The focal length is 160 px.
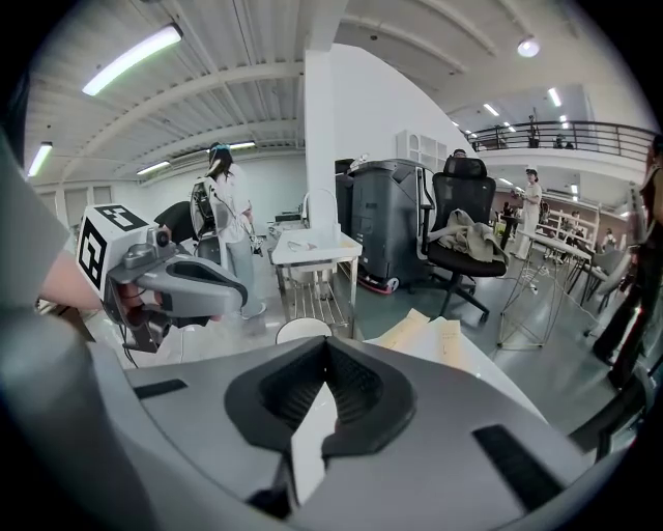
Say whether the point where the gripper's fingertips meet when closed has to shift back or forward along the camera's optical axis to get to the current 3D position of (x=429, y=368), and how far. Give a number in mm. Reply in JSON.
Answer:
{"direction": "back", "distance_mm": 47}

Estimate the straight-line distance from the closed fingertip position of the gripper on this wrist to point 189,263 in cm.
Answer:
17.1

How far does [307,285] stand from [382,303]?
3.342 feet

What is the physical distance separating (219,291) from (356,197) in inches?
55.82

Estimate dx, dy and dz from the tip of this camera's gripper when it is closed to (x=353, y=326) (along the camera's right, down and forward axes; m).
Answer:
(0.190, 0.399, 0.949)

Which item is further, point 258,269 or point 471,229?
point 258,269

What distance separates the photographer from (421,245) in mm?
1123

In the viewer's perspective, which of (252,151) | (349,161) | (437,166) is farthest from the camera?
(252,151)

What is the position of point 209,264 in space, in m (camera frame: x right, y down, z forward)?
(-0.146, 0.003, 0.167)

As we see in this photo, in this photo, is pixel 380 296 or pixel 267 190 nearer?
pixel 380 296

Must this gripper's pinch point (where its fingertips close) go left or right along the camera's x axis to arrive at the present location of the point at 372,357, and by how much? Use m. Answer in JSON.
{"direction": "right", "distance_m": 0.031}

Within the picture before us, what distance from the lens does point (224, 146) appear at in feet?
3.149

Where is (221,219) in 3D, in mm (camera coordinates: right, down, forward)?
(-796, -321, 1017)

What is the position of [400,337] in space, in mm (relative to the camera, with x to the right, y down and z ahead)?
(148, 153, 285)

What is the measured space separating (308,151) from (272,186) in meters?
3.400

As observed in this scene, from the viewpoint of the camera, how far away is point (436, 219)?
109.9 centimetres

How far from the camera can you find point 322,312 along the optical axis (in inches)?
58.17

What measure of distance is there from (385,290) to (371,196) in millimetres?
749

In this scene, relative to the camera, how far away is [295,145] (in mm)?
3591

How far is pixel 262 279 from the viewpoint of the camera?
2.112m

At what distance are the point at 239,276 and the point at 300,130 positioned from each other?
3.299 m

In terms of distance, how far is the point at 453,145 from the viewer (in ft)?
6.977

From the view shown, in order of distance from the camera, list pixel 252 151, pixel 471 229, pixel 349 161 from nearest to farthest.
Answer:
1. pixel 471 229
2. pixel 349 161
3. pixel 252 151

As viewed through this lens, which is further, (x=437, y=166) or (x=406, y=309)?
(x=437, y=166)

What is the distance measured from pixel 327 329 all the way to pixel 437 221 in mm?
1321

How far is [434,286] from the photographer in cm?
114.0

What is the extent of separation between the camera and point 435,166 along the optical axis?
213.2 cm
